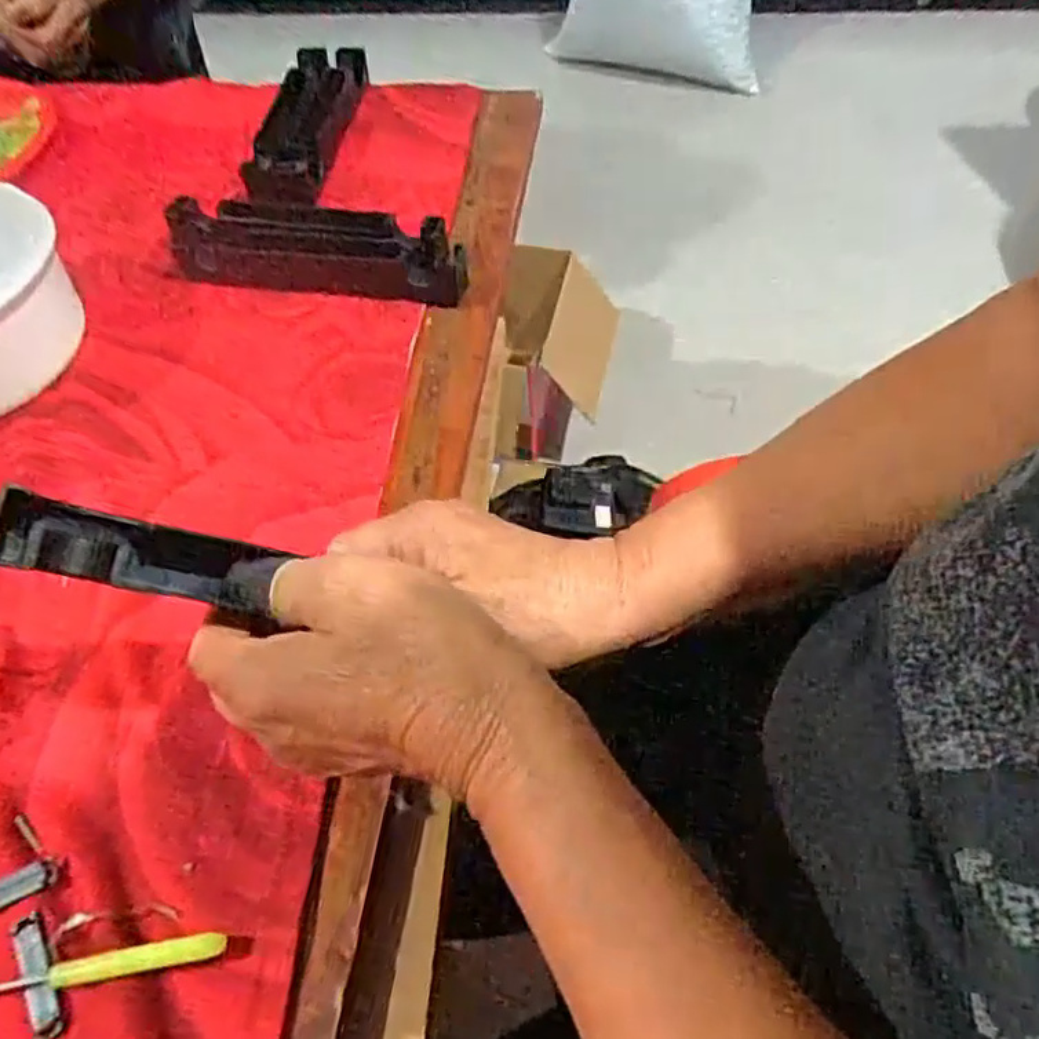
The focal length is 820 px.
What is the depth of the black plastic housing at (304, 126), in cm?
64.7
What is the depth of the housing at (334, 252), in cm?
54.4
